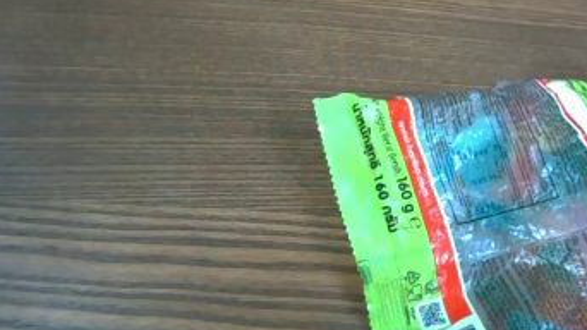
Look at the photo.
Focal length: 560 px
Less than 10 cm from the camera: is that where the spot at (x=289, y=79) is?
No.

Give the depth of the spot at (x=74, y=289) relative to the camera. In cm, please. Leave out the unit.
19.8

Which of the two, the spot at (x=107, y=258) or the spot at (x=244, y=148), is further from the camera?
spot at (x=244, y=148)

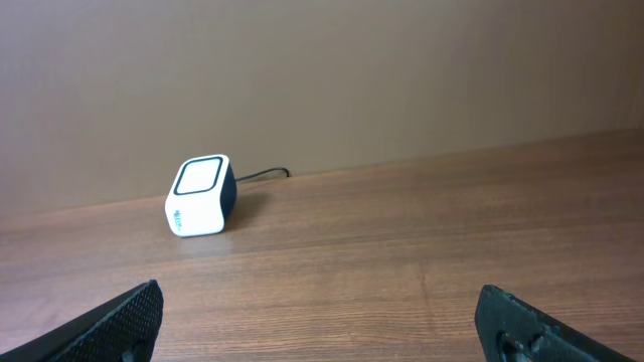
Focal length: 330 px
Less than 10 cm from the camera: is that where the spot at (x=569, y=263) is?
No.

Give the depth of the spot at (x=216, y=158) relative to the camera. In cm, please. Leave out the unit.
55.6

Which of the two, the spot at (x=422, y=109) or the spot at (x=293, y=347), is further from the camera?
spot at (x=422, y=109)

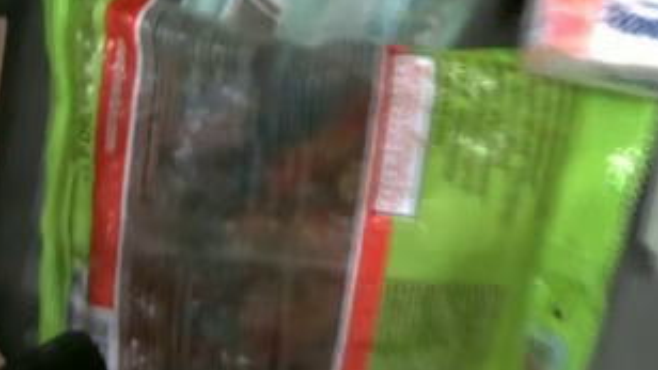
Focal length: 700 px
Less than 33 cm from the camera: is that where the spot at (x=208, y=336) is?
Yes.

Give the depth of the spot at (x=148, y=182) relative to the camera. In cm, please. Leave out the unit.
20.7

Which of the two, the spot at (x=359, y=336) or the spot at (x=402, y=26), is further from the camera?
spot at (x=359, y=336)

